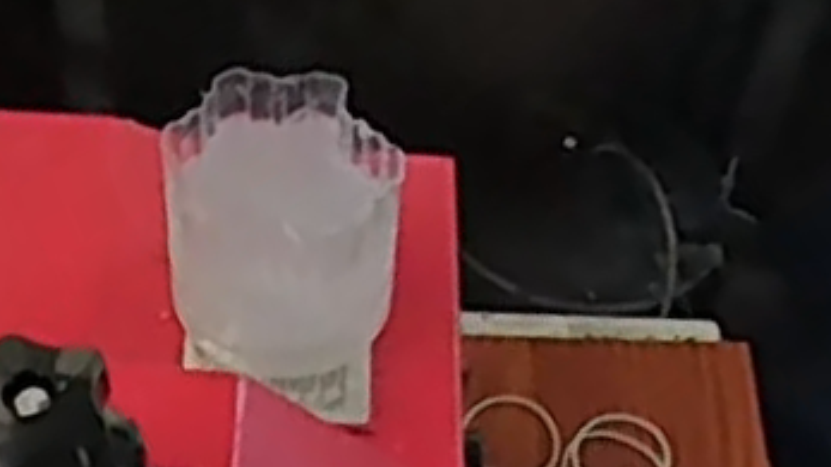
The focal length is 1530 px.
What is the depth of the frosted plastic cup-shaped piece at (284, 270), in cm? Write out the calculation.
Edges: (326, 74), (328, 424)
True size ≈ 11.5 cm
Size in pixels = √((328 − 326)² + (424 − 74)²) = 350 px
Distance from the camera = focal length × true size / size in pixels = 1530 × 11.5 / 350 = 50.3 cm
